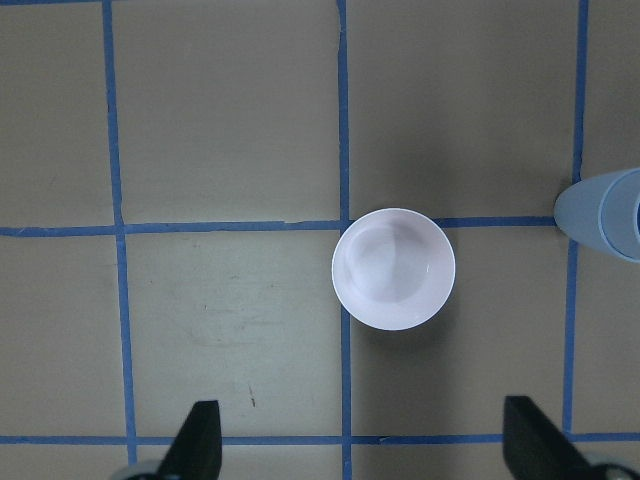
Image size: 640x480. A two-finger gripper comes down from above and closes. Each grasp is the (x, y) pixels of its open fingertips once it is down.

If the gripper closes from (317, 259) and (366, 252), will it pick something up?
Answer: Yes

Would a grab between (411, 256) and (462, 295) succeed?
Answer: No

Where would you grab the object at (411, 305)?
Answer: [[404, 276], [470, 276]]

